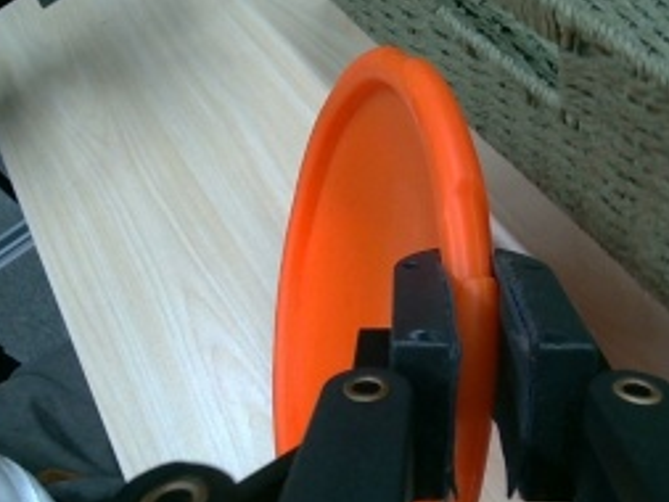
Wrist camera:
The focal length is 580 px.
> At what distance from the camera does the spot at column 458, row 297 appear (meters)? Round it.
Roughly 0.09 m.
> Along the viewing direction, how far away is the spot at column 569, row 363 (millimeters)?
Roughly 69 mm.
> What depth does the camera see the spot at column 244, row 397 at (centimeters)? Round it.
Roughly 29 cm.
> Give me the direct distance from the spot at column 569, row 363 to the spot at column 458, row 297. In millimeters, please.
Roughly 22 mm.
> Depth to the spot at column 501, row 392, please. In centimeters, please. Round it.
Roughly 8 cm.
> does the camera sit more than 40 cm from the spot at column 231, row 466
Nope.
